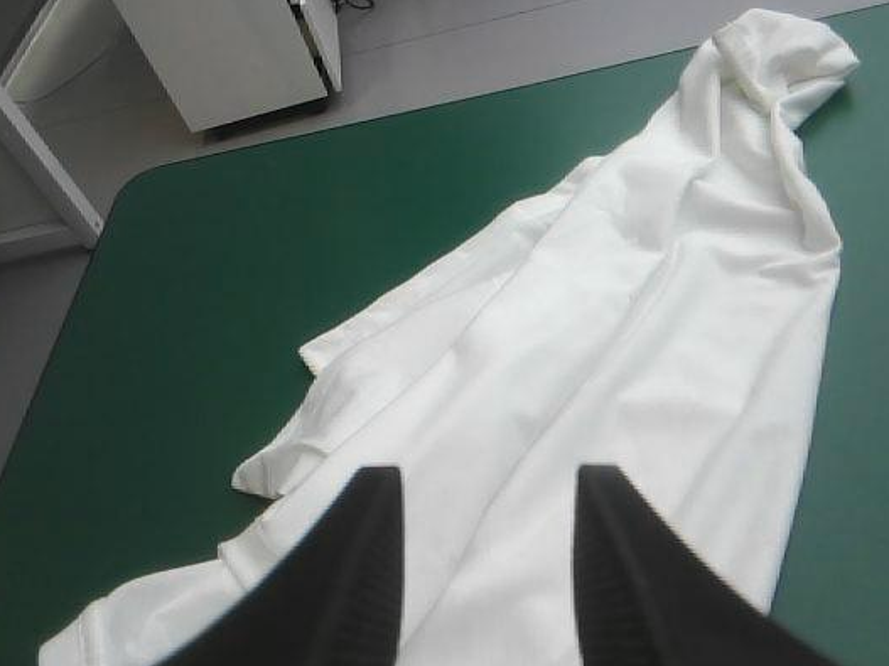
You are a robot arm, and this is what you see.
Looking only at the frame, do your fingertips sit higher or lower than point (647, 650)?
In the frame, the fingertips appear higher than point (647, 650).
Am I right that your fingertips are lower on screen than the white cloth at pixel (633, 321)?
Yes.
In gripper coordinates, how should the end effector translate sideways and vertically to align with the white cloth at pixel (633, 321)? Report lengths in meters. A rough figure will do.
Go 0.08 meters to the right and 0.09 meters down.
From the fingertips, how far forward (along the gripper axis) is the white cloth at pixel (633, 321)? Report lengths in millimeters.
301 millimeters more.
